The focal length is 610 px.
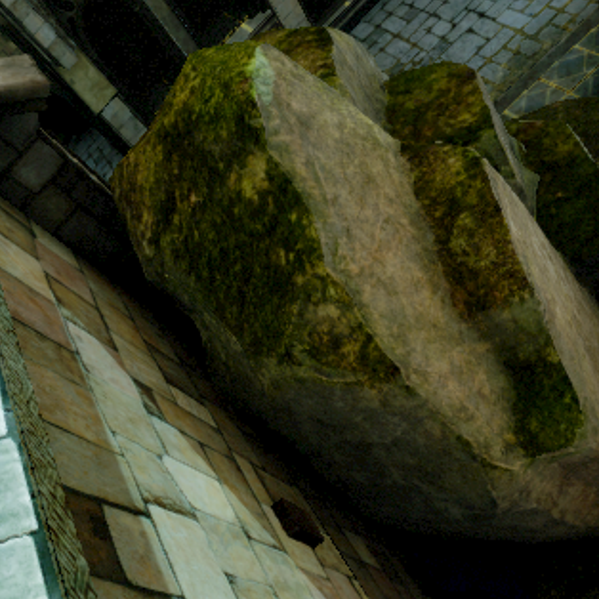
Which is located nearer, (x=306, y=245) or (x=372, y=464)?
(x=306, y=245)

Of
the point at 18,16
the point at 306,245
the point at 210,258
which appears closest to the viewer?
the point at 306,245

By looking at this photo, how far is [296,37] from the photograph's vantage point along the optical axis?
272 inches

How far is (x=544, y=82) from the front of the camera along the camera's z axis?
1704cm

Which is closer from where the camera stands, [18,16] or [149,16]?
[18,16]

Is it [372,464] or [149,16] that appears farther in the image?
[149,16]

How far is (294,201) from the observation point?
4561 millimetres

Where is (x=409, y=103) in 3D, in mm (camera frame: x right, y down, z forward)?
(1094, -1930, 7012)

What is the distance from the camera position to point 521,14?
1912 centimetres

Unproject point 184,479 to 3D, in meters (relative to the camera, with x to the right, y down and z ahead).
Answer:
(-0.81, 1.27, 4.05)

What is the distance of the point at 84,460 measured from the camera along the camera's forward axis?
313cm

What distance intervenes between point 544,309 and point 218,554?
3151mm

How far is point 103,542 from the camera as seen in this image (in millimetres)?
2673

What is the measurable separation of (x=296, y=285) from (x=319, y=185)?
2.34 ft

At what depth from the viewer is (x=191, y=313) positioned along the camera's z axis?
18.4 ft

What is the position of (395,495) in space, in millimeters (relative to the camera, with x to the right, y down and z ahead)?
(871, 1805, 5429)

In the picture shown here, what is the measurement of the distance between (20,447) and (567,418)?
14.0ft

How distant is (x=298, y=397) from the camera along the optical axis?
4.88 m

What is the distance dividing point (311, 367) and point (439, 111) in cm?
341

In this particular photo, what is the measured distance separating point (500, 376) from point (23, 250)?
159 inches

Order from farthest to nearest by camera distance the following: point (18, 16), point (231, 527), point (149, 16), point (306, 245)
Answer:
point (149, 16) > point (18, 16) > point (306, 245) > point (231, 527)

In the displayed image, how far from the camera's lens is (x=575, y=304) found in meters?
6.17

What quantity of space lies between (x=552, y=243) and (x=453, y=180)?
2102mm
